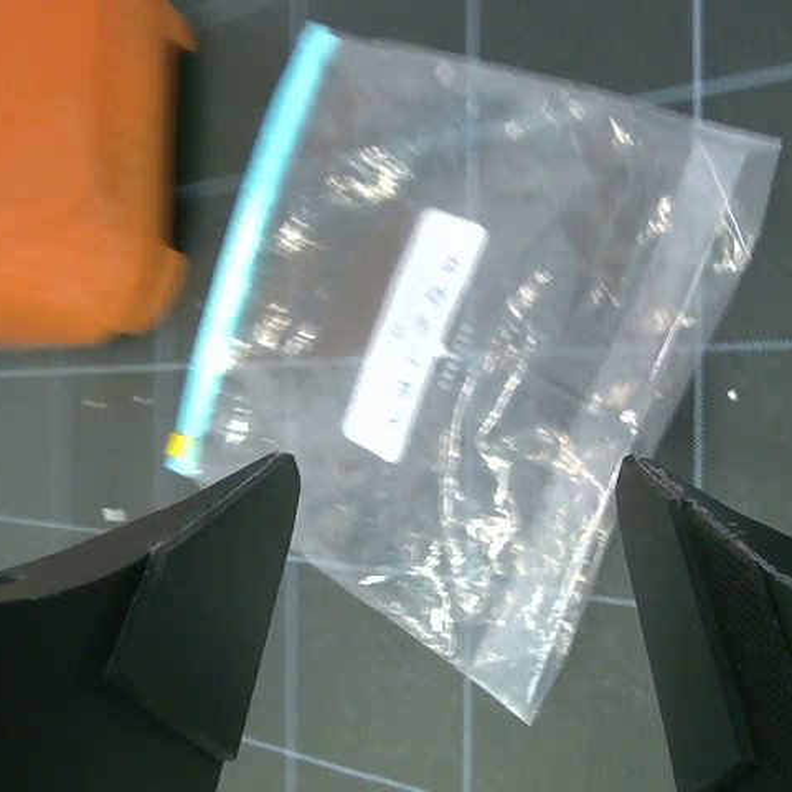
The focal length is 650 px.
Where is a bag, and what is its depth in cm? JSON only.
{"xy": [484, 263], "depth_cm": 30.5}
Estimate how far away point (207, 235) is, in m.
0.38
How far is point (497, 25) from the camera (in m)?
0.30
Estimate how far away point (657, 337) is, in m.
0.27
